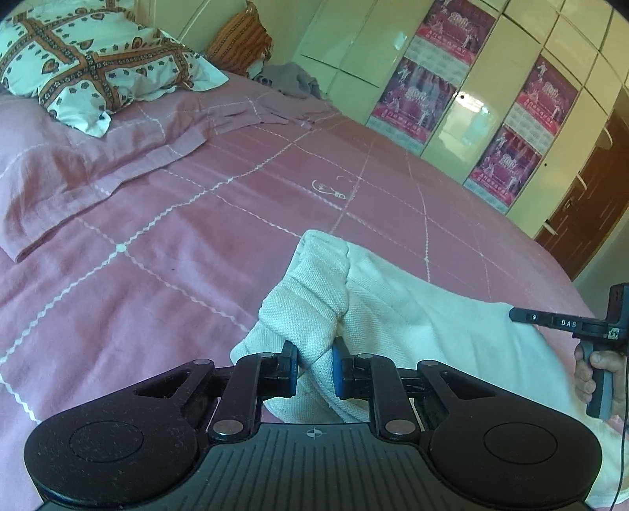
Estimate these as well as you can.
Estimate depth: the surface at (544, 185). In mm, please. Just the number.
1567

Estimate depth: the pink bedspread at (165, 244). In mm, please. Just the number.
230

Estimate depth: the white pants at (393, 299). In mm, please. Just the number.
255

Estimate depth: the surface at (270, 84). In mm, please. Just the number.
884

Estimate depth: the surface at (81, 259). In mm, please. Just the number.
174

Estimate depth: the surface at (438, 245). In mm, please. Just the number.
494

